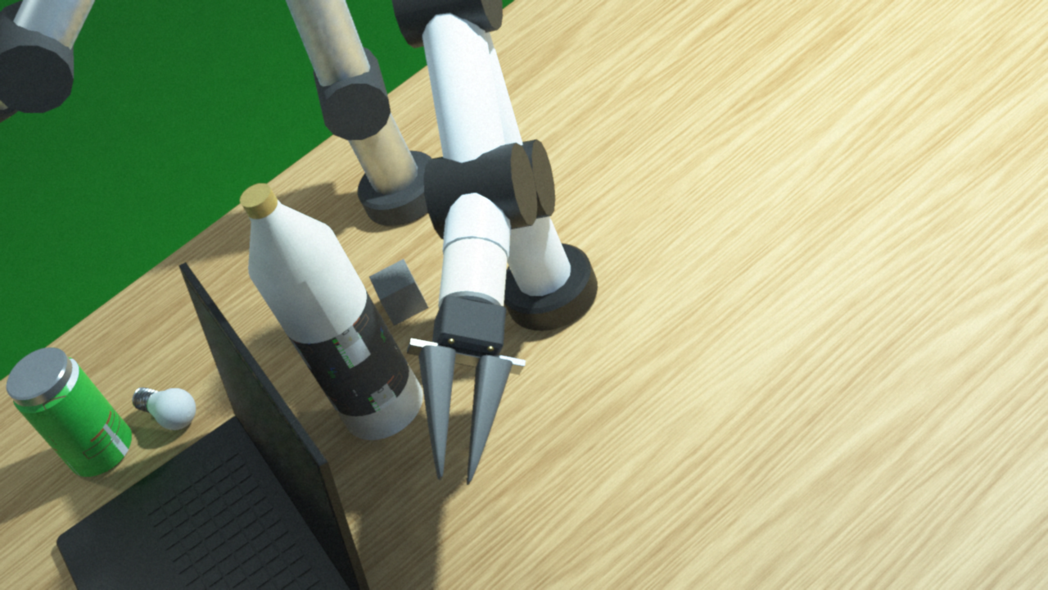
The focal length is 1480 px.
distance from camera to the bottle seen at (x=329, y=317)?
1.39 metres
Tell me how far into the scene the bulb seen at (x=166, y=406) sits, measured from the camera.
1.59 metres
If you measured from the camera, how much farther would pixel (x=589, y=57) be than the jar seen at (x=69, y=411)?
0.30 metres
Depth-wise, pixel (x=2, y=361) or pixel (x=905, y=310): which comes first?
pixel (x=905, y=310)
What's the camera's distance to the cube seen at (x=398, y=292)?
1.60 metres
